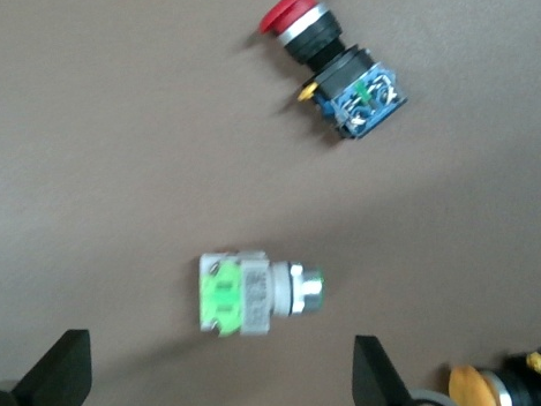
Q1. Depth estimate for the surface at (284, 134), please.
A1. 24.5 cm

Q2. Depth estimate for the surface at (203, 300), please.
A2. 21.9 cm

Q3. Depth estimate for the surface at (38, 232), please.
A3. 23.2 cm

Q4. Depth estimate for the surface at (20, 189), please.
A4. 22.9 cm

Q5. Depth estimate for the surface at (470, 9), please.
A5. 25.3 cm

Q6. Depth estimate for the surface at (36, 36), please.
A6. 22.4 cm

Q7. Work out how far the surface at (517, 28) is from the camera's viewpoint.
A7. 25.7 cm

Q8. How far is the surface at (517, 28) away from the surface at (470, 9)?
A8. 3.0 cm

